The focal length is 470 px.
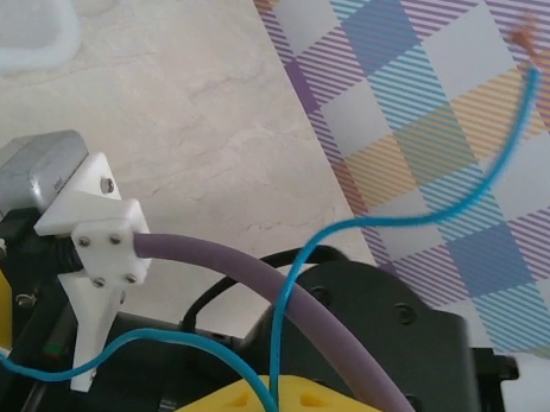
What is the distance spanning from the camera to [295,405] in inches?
3.00

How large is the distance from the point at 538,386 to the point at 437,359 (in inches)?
3.67

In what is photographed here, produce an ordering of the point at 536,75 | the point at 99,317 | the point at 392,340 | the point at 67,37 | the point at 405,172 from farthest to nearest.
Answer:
1. the point at 405,172
2. the point at 536,75
3. the point at 67,37
4. the point at 99,317
5. the point at 392,340

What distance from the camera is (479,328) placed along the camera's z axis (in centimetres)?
65.9

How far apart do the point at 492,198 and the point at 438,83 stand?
6.60 inches

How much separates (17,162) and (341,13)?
24.59 inches

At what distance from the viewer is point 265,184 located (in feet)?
1.78

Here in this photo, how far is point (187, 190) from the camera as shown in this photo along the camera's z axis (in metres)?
0.45

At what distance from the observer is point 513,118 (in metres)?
0.58

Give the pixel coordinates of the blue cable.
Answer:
[397,222]

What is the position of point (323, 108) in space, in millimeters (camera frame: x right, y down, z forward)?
(75, -150, 729)

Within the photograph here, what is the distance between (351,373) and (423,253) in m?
0.62

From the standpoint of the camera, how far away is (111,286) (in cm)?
15.3

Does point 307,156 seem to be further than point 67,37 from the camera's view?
Yes

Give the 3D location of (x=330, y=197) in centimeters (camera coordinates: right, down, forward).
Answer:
(7.5, -1.1, 63.5)

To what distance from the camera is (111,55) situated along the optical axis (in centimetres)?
44.9

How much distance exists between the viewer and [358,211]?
0.72 meters

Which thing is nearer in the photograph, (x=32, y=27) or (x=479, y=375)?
(x=479, y=375)
